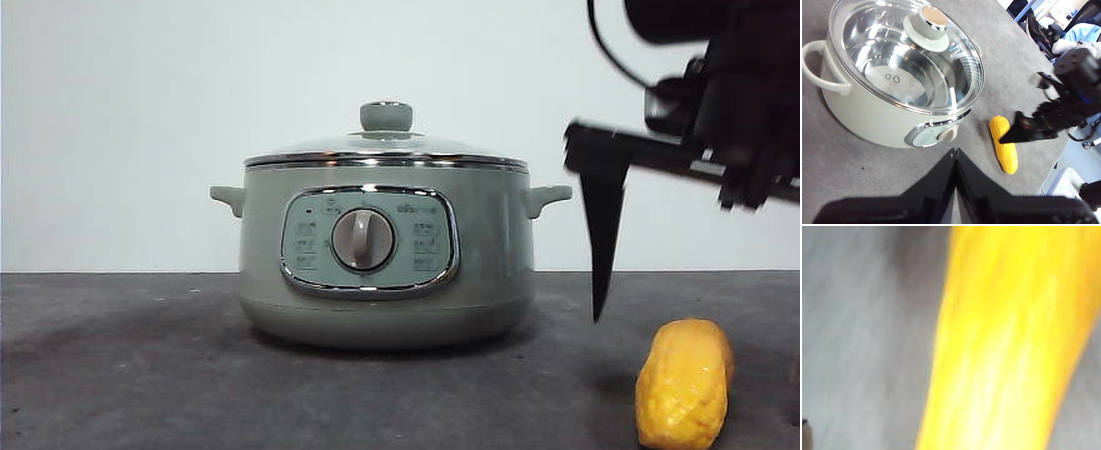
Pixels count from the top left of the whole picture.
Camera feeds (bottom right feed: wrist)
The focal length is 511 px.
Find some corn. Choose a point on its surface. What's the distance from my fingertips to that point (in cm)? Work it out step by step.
Where the fingertips would meet: at (998, 434), depth: about 13.4 cm
Corn: at (1012, 360), depth: about 12.4 cm
Ahead = object depth - fingertip depth = 12.4 - 13.4 = -1.0 cm
Right of the fingertips: about 0.4 cm
Down from the fingertips: about -2.0 cm
Distance = sqrt(ahead^2 + right^2 + down^2) = sqrt((-1.0)^2 + 0.4^2 + (-2.0)^2) = 2.3 cm
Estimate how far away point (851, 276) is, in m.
0.176
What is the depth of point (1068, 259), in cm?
12.0
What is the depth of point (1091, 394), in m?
0.169
